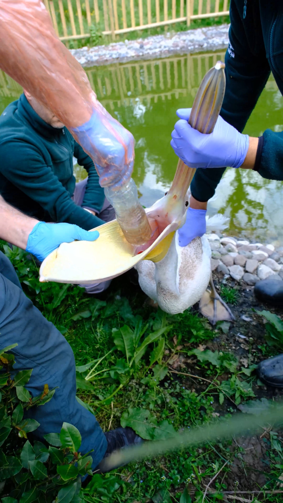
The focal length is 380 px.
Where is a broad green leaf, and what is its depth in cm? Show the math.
Position in the image: (147, 424)
Endpoints: (122, 414), (174, 435)
Span in pixels = √((174 − 122)² + (435 − 414)²) = 56 px
True span ≈ 14.9 cm
Depth = focal length × true span ÷ span in pixels = 380 × 14.9 ÷ 56 = 101.1 cm
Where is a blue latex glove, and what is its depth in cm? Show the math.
Position in the image: (107, 147)
Endpoints: (96, 102), (122, 184)
Span in pixels = √((122 − 96)² + (184 − 102)²) = 86 px
True span ≈ 12.7 cm
Depth = focal length × true span ÷ span in pixels = 380 × 12.7 ÷ 86 = 56.1 cm
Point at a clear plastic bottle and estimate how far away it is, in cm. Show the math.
Position in the image: (129, 213)
Endpoints: (119, 187), (143, 244)
Span in pixels = √((143 − 119)² + (244 − 187)²) = 62 px
True span ≈ 10.8 cm
Depth = focal length × true span ÷ span in pixels = 380 × 10.8 ÷ 62 = 66.2 cm
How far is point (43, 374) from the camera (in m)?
0.796
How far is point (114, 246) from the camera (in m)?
0.704
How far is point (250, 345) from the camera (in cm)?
119.5
